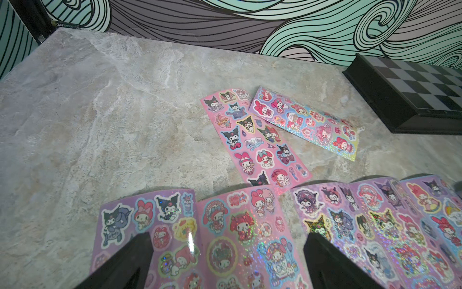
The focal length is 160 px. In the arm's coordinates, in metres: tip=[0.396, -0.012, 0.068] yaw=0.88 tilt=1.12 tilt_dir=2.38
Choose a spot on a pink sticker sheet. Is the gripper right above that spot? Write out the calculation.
Pink sticker sheet: pixel (366, 215)
Going straight down, the gripper lands at: (218, 252)
Error right in the picture ~ 0.177 m
Error up in the picture ~ 0.039 m
Picture right, in the arm's axes = (cos(yaw), sin(yaw)) = (cos(0.88), sin(0.88)) = (0.637, 0.771)
Picture up, in the arm's axes = (-sin(yaw), cos(yaw)) = (-0.771, 0.637)
Move = error right * picture right + error up * picture up = 0.177 * (0.637, 0.771) + 0.039 * (-0.771, 0.637) = (0.083, 0.161) m
Target = tip + move = (0.396, -0.012) + (0.083, 0.161) = (0.479, 0.149) m
Length of the move = sqrt(0.083**2 + 0.161**2) = 0.181 m
Lined up (within 0.02 m)? 0.181 >= 0.02, so no
